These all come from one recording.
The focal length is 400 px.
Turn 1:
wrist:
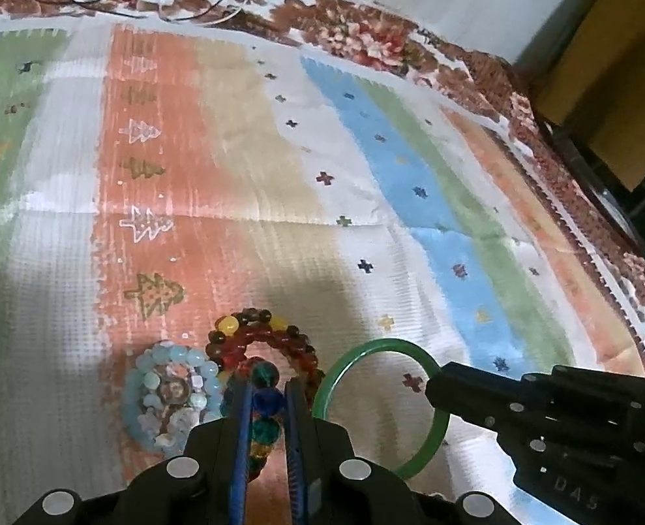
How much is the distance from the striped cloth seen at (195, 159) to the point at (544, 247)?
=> 0.573 meters.
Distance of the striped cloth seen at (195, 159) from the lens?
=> 0.363 meters.
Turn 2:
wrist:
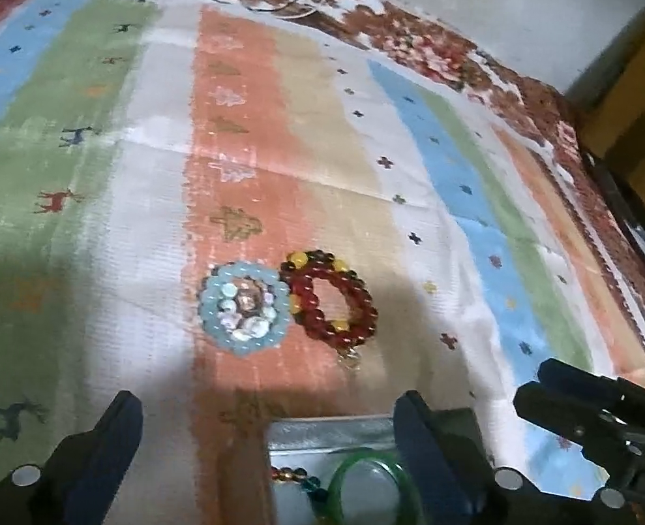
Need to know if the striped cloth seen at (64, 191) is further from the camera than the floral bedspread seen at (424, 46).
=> No.
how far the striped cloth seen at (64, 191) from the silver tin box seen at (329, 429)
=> 0.246 meters.
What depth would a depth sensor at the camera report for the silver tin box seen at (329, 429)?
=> 0.189 meters.
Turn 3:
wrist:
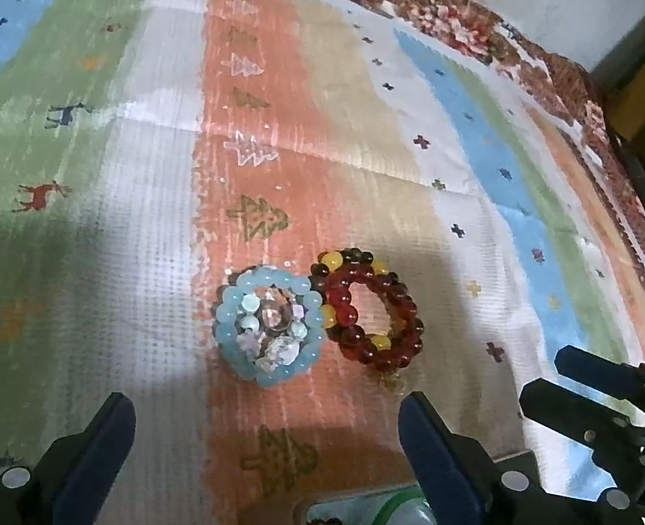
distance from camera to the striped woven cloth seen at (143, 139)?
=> 0.253 meters.
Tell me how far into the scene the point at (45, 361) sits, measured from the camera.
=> 0.152 meters.
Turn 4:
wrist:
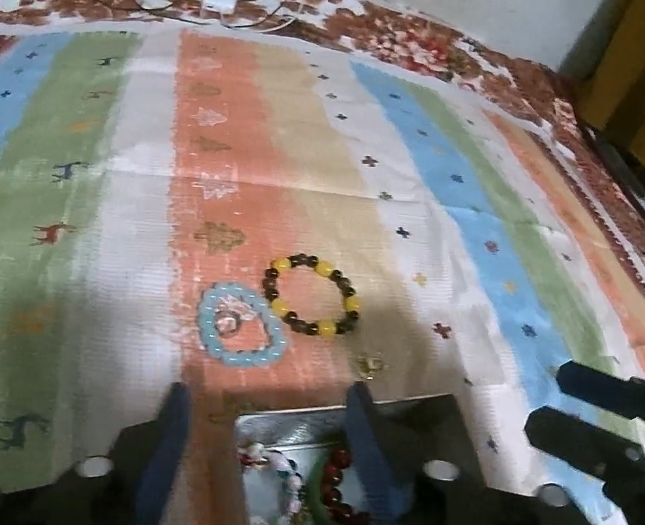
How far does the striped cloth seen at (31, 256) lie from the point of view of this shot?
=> 0.245 meters.
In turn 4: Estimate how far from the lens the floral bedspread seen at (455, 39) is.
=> 0.986 meters.
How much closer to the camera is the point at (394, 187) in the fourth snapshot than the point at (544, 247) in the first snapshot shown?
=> 0.158 meters.
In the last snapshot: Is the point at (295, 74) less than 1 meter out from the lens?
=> Yes.
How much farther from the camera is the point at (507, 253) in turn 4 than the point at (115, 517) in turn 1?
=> 0.422 meters.
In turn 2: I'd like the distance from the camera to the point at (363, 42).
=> 0.753 meters.
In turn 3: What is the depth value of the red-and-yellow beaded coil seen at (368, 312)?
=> 0.259 meters.
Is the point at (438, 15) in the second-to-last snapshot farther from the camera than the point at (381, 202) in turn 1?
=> Yes.
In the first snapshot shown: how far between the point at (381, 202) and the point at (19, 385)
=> 0.389 meters.
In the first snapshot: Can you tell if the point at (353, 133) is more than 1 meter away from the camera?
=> No.
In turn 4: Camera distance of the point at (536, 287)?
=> 0.460 meters.
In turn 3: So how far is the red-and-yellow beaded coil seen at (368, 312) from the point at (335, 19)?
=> 0.480 meters.
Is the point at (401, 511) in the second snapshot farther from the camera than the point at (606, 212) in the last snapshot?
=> No.
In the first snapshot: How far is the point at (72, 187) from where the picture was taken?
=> 0.276 meters.
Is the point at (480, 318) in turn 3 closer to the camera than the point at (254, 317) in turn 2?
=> No.
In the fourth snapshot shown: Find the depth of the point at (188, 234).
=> 0.315 meters.
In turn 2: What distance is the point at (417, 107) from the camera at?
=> 0.659 meters.
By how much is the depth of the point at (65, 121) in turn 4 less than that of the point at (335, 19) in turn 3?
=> 0.173 meters.
